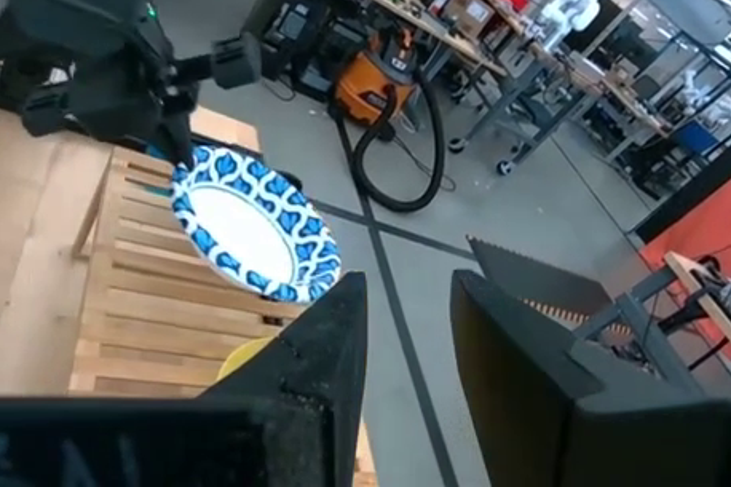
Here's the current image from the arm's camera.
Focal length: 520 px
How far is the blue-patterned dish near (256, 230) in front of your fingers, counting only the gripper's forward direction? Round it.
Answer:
~38 centimetres.
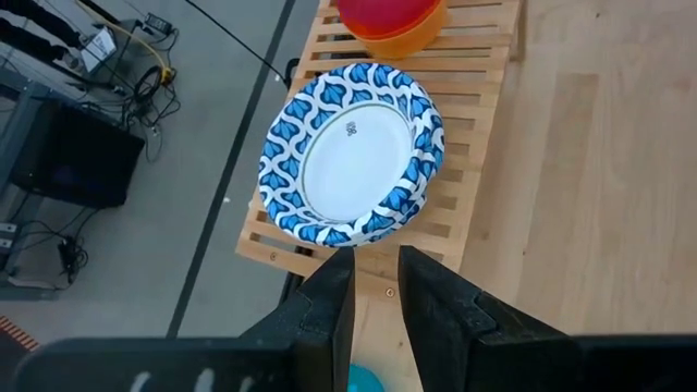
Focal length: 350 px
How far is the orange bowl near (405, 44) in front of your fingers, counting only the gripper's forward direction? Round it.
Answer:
~30 centimetres.
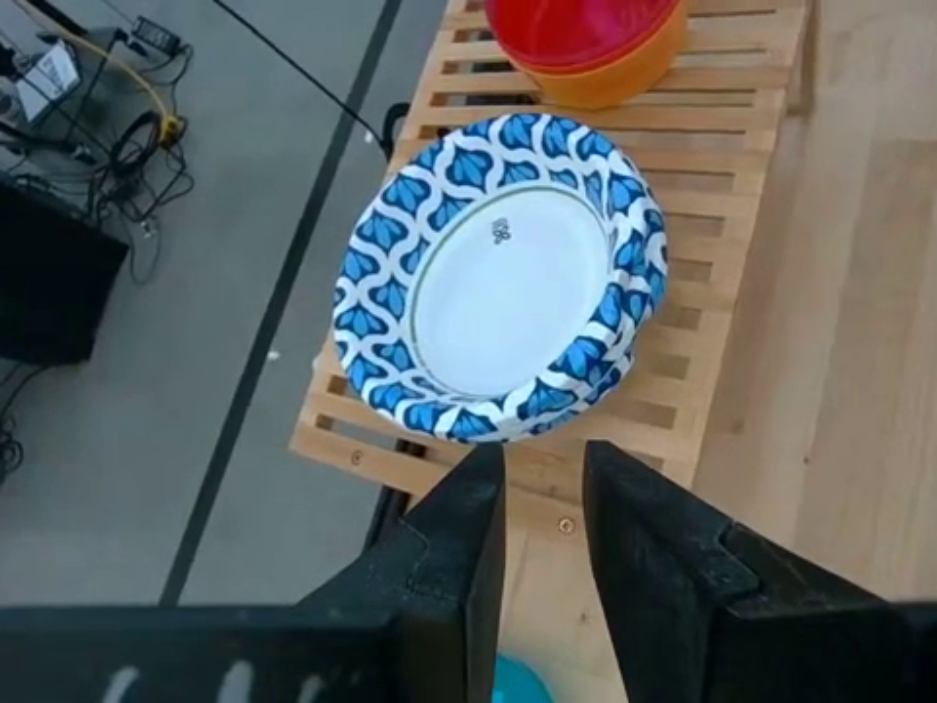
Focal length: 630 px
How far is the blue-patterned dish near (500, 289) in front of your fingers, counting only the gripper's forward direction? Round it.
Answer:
~28 centimetres.
